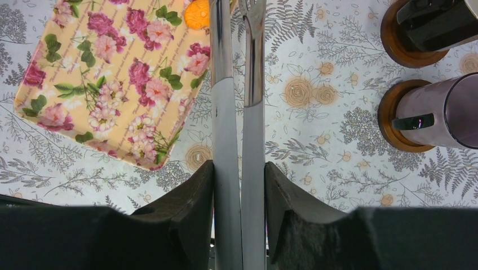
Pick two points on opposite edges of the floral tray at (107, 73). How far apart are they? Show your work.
Physical size ~ 21.3 cm
Opposite edges: (44, 30), (195, 98)
Apparent size = sqrt((195 - 44)**2 + (98 - 30)**2) = 166 px
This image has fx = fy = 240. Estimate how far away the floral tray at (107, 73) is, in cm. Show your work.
Depth = focal length * physical size / apparent size = 240 * 21.3 / 166 = 30.8 cm
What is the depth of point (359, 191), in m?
0.366
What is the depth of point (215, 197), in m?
0.131
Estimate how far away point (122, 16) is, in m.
0.331
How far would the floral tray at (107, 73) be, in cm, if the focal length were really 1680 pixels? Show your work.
Depth = focal length * physical size / apparent size = 1680 * 21.3 / 166 = 215.6 cm
